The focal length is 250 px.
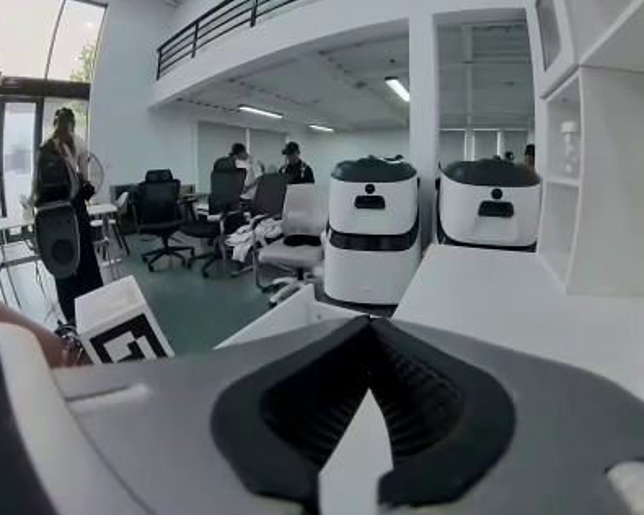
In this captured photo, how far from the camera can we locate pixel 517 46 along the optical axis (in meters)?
1.42

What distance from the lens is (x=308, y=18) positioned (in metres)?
1.73

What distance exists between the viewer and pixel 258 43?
7.036 ft

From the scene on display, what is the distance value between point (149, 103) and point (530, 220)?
606.1 cm

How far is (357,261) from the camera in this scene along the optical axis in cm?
135.9

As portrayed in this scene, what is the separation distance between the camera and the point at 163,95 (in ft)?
11.64

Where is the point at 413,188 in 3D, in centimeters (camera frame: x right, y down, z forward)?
(48.6, -36.3, 122.0)

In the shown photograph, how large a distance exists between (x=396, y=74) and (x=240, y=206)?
9.251ft

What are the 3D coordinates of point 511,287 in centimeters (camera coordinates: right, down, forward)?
(42.8, 9.1, 47.8)

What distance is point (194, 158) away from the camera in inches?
196.66

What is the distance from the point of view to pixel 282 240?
6.535 feet

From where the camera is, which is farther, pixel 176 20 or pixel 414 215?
pixel 176 20

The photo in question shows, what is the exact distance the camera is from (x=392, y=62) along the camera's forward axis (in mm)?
2452

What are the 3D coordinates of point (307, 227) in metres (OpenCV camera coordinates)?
(-0.116, -0.229, 1.916)

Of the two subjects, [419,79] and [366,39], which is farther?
[366,39]

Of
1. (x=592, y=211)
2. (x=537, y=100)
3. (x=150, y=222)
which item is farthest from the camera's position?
(x=150, y=222)

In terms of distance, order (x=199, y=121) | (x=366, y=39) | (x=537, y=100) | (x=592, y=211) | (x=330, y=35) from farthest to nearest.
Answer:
(x=199, y=121), (x=366, y=39), (x=330, y=35), (x=537, y=100), (x=592, y=211)

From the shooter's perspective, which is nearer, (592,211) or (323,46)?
(592,211)

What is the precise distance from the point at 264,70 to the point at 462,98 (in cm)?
323.7

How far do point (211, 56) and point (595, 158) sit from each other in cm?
402.7

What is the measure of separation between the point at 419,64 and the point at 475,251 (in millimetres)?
1596

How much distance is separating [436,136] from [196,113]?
17.172ft

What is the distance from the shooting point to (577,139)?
13.64 inches
